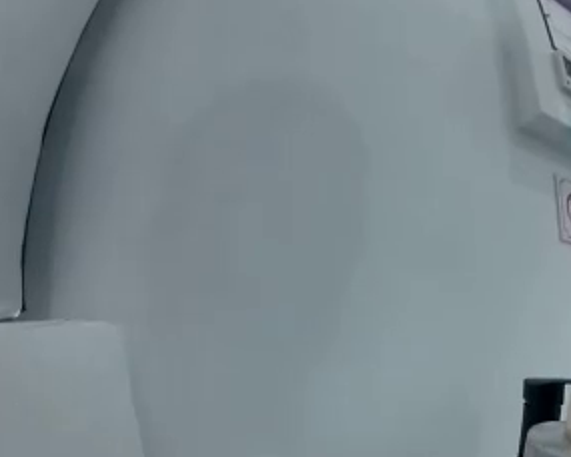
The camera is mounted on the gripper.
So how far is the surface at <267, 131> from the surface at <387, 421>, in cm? 32.4 cm
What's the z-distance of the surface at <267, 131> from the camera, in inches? About 12.9 in from the camera.
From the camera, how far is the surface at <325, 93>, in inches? Roughly 13.7 in from the viewpoint.
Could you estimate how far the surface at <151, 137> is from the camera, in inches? Close to 12.3 in.
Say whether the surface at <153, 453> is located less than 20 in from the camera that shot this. yep
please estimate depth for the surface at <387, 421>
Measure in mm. Depth: 251 mm.
